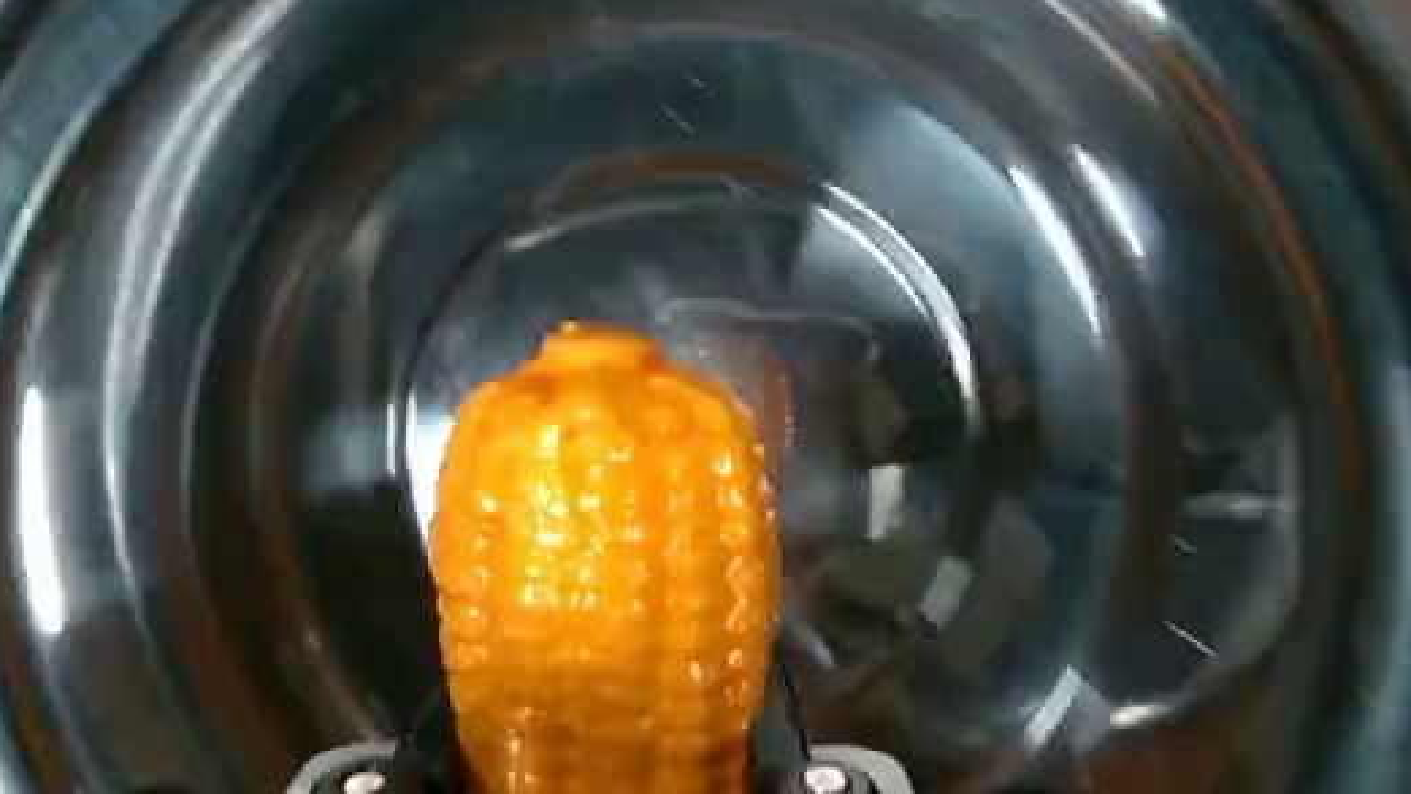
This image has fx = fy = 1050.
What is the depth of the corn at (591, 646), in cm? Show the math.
Physical size: about 3.9 cm
Opposite edges: (442, 646), (767, 646)
Apparent size = 767 - 442 = 325 px
Depth = focal length * physical size / apparent size = 1050 * 3.9 / 325 = 12.6 cm
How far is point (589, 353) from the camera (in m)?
0.15
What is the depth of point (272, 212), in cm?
23.0
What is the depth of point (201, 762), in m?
0.20
